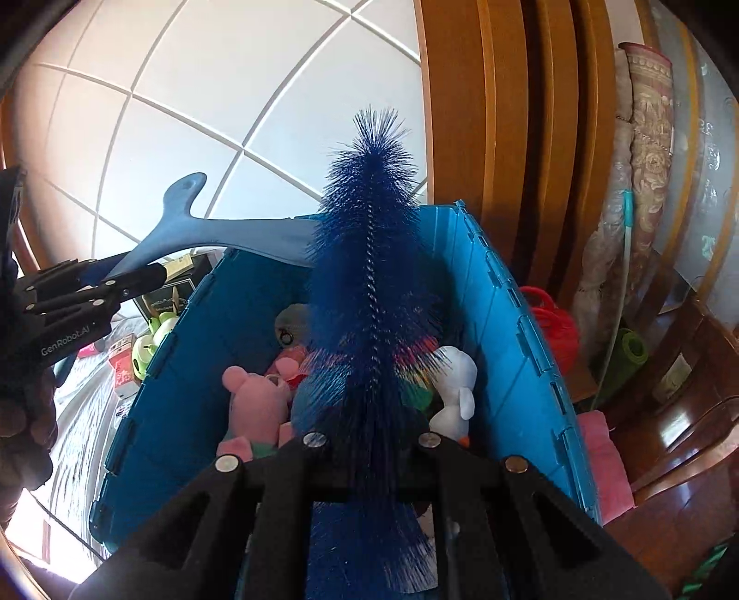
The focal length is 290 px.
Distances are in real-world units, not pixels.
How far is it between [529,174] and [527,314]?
481mm

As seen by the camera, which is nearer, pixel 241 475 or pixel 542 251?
pixel 241 475

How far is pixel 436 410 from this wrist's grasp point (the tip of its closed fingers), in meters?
0.256

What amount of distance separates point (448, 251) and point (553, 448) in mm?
409

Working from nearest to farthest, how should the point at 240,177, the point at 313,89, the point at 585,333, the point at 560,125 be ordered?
1. the point at 560,125
2. the point at 313,89
3. the point at 240,177
4. the point at 585,333

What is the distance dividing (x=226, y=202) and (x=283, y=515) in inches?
30.60

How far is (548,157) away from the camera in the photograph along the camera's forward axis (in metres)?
0.464

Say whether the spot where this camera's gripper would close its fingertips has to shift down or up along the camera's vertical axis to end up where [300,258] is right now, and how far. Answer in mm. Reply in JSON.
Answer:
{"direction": "up", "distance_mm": 67}

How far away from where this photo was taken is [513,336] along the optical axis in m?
0.251

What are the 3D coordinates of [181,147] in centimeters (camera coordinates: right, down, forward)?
(-48.3, -42.6, 52.1)

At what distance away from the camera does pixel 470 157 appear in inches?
20.16

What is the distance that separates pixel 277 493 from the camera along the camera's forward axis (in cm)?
5.2

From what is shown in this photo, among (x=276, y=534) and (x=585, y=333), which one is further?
(x=585, y=333)

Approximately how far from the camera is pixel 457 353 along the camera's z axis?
13.27 inches

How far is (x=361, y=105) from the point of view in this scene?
1.712ft

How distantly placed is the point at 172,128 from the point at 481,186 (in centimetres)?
78.1

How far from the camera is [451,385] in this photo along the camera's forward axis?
0.321m

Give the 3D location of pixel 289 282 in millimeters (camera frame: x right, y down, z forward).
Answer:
(-169, -65, 586)

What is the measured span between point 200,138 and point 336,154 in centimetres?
35.7

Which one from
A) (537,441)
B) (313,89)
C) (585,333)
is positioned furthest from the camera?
(585,333)

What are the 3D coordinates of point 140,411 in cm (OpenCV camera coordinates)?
(-23.0, 9.9, 20.4)

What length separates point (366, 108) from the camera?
52.8cm

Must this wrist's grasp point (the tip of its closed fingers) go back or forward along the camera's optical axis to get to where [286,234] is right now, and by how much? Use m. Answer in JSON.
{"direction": "forward", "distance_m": 0.033}

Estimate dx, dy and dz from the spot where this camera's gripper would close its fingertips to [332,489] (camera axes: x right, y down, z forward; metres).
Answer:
(-0.010, 0.009, -0.067)

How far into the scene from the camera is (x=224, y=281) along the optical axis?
38.8 centimetres

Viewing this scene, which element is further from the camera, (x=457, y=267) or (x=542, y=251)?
(x=542, y=251)

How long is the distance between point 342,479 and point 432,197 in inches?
24.33
